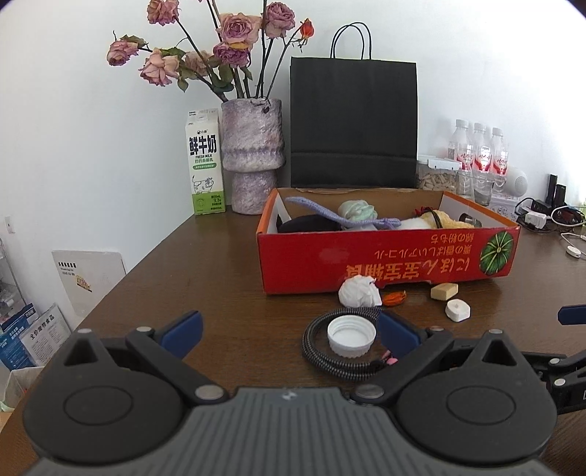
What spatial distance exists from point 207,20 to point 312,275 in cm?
66.4

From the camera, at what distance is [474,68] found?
1.549 feet

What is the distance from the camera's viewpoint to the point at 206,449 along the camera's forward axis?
39 millimetres

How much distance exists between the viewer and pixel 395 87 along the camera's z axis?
43.6 cm

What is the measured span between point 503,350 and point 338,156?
0.486 meters

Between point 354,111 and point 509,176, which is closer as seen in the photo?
point 354,111

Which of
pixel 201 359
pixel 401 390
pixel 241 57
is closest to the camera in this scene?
pixel 401 390

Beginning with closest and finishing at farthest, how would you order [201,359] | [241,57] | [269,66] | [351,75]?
[201,359], [241,57], [351,75], [269,66]

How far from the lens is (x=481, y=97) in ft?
1.648

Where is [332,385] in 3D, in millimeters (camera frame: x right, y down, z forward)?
(31, 105, 186)

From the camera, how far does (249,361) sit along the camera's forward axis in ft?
0.700

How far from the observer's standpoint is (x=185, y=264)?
37.4 centimetres

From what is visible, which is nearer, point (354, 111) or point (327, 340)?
point (327, 340)

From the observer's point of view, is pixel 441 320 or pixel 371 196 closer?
pixel 441 320

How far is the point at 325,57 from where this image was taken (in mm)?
513

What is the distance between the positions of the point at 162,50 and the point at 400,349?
0.525 metres

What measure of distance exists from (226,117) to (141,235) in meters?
0.463

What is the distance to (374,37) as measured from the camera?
0.483 meters

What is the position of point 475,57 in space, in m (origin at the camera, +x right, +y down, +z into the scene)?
(0.479, -0.487, 0.457)

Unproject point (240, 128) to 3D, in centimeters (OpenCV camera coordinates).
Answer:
(-9.6, -22.4, 48.5)

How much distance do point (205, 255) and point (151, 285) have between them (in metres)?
0.100

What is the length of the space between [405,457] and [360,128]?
0.531 meters

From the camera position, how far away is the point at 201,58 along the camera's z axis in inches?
16.64
